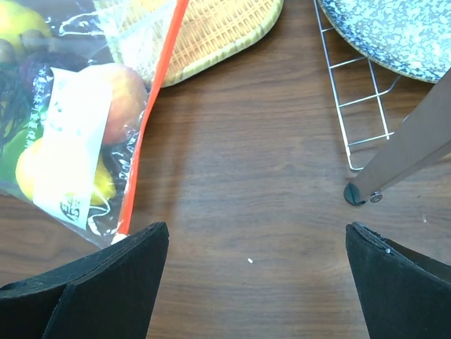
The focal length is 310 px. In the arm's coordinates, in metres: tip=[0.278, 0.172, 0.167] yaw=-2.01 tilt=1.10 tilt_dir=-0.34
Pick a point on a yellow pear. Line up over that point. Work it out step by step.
Yellow pear: at (35, 167)
Going straight down, the gripper lands at: (289, 243)
Error right in the image ≈ -0.218 m
Error up in the image ≈ 0.067 m
Image right, in the arm's axes = (cos(yaw), sin(yaw)) = (cos(-2.01), sin(-2.01)) = (-0.425, -0.905)
Image up, in the arm's axes = (-sin(yaw), cos(yaw)) = (0.905, -0.425)
Move = error right × image right + error up × image up = -0.218 × (-0.425, -0.905) + 0.067 × (0.905, -0.425) = (0.153, 0.169) m
New position = tip + move = (0.278, 0.172) + (0.153, 0.169) = (0.431, 0.341) m
Distance to move = √(0.153² + 0.169²) = 0.228 m
Lined up before the move (within 0.02 m)? 0.228 ≥ 0.02, so no
